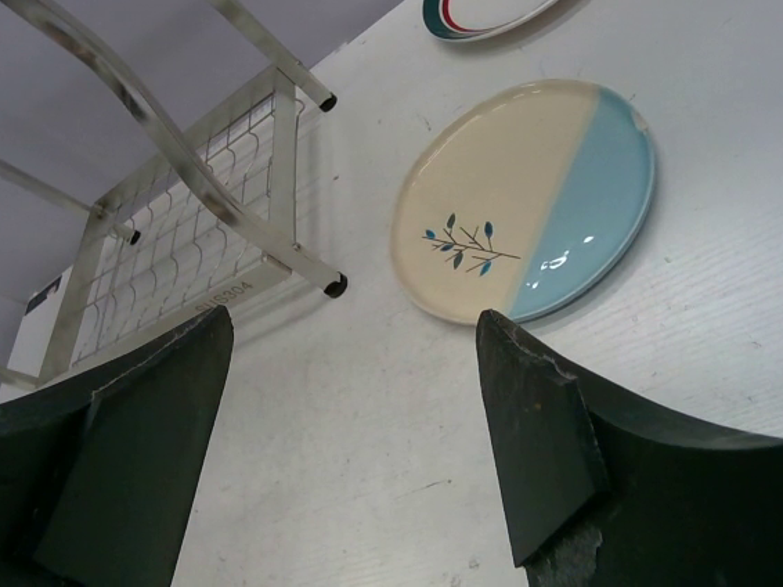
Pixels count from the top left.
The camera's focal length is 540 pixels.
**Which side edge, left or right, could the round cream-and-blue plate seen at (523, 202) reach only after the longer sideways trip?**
left

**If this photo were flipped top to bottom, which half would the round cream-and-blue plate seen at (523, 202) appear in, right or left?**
right

